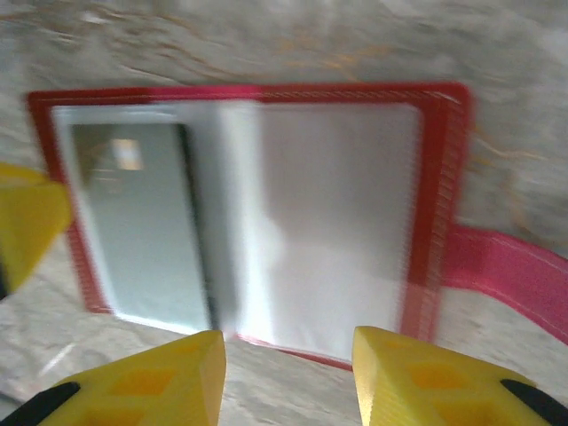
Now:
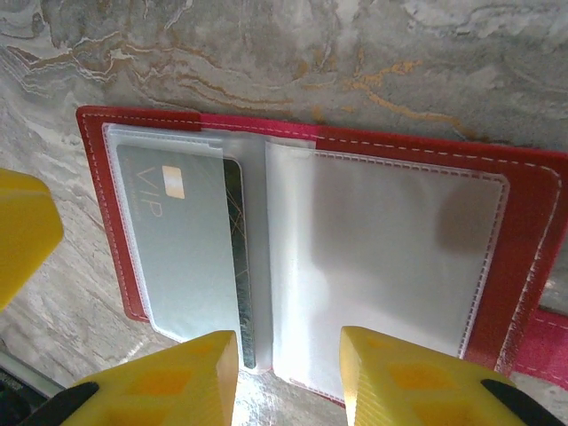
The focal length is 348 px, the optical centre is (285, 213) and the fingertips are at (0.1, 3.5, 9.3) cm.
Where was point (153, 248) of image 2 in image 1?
[110, 225]
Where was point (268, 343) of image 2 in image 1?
[234, 309]
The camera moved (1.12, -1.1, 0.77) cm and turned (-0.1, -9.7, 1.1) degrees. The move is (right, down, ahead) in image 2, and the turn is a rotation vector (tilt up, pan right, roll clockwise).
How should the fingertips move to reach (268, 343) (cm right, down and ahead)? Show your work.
In image 1: (234, 309)
Lens distortion: small
Without the rotation = (234, 309) rotated by (0.1, 9.7, -1.1) degrees = (295, 308)
Parallax in y = 308 − 343 = -35 px
Pixels from centre = 308 − 213 = 95 px
Depth = (focal length × move down − pixels from centre × move ahead) / parallax = (348 × (-1.1) − 95 × 0.77) / (-35) = (-382.8 − 73.15) / (-35) = -455.95 / (-35) = 13.0 cm
Right of the camera = (x − centre x) × depth / focal length = (268 − 285) × 13.0 / 348 = -0.6 cm
Down from the camera = (y − centre y) × depth / focal length = (343 − 213) × 13.0 / 348 = 4.9 cm
From the fingertips = (right, down, depth) − fingertips = (-0.6, 4.9, 13.0) − (0.1, 3.5, 9.3) = (-0.7, 1.4, 3.7) cm
Would the fingertips close on that exact spot? no
